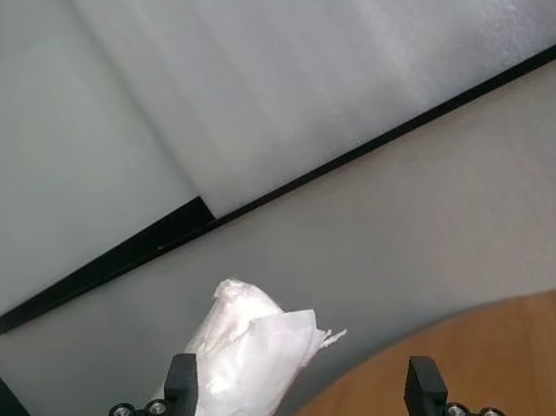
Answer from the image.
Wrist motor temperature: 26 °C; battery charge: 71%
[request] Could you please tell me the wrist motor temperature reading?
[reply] 26 °C
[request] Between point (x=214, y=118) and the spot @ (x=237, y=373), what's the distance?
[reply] Close to 53.7 centimeters.
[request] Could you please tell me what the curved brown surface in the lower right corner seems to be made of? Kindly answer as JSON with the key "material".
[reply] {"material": "wood or a wood-look laminate"}
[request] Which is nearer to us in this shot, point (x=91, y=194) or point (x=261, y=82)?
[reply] Point (x=261, y=82) is nearer the lens.
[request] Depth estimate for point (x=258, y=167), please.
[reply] Somewhere near 69.8 centimeters.
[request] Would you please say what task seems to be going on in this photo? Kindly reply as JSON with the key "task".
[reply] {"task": "possibly handling a crumpled white item with the gripper"}
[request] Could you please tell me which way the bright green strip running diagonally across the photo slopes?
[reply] The diagonal strip is actually black rather than bright green, and it rises from left to right.
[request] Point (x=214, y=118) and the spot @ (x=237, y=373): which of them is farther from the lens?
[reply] Point (x=214, y=118), by depth.
